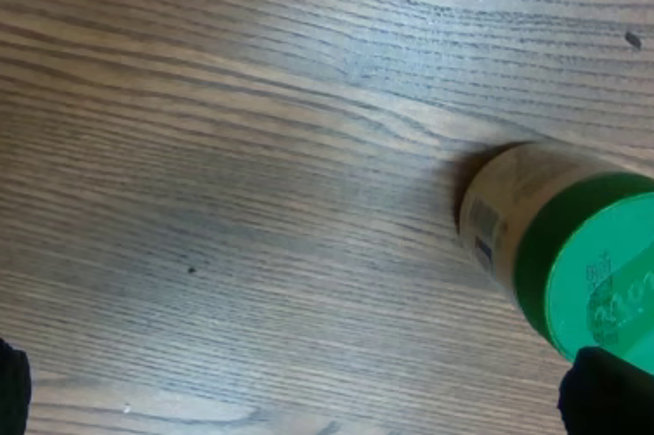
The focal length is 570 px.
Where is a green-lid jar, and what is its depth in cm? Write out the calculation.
Location: (609, 252)
Edges: (561, 352), (632, 173)
Apparent span = √((632 - 561)² + (352 - 173)²) = 193 px
Real span ≈ 6.2 cm
Distance from the camera = focal length × real span / apparent span = 570 × 6.2 / 193 = 18.3 cm
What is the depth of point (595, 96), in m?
0.248
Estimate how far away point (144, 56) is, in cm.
23.6
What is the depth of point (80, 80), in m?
0.237
